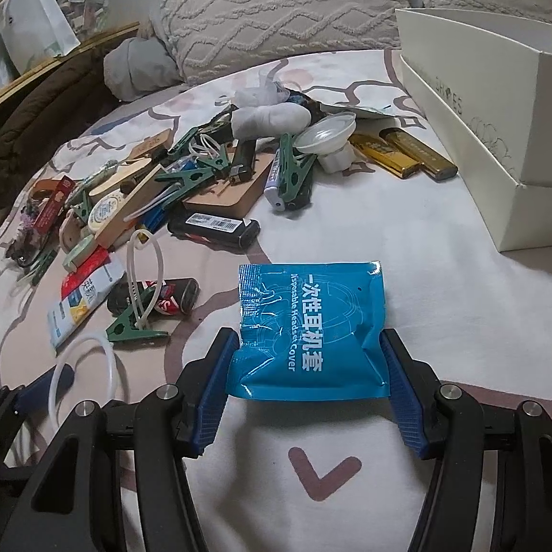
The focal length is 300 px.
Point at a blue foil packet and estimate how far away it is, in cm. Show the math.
Pixel: (312, 322)
Opposite edges: (240, 333), (380, 330)
Apparent size = √((380 - 240)² + (333 - 330)²) = 140 px
Physical size ≈ 5.5 cm
Distance from the camera = focal length · physical size / apparent size = 300 · 5.5 / 140 = 11.8 cm
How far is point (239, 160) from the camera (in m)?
0.230
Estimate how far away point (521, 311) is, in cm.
11.8
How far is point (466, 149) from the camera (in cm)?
17.2
